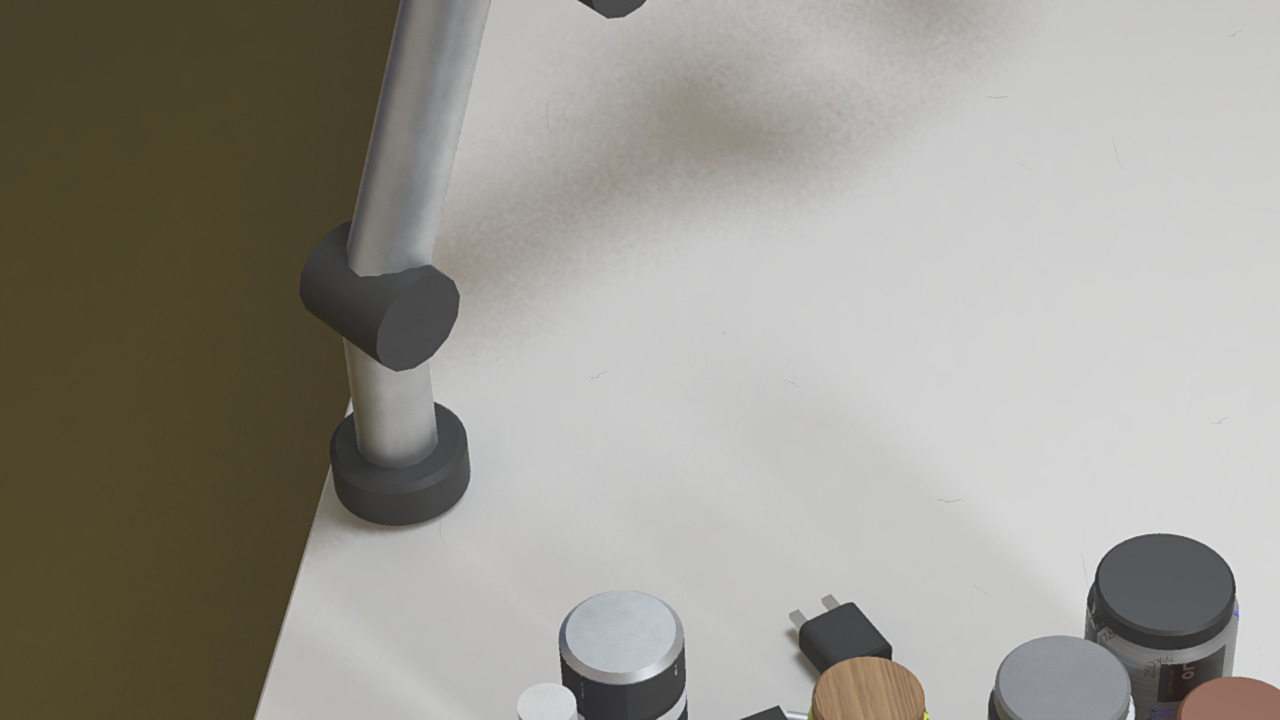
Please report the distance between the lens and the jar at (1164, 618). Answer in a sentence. From the lens, the jar at (1164, 618) is about 1.74 metres away.
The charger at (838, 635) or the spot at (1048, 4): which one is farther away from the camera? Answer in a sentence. Of the two, the charger at (838, 635) and the spot at (1048, 4), the farther is the spot at (1048, 4).
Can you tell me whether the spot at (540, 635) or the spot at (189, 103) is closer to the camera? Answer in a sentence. Of the spot at (540, 635) and the spot at (189, 103), the shallower in depth is the spot at (540, 635).
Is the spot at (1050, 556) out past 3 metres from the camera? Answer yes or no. No.
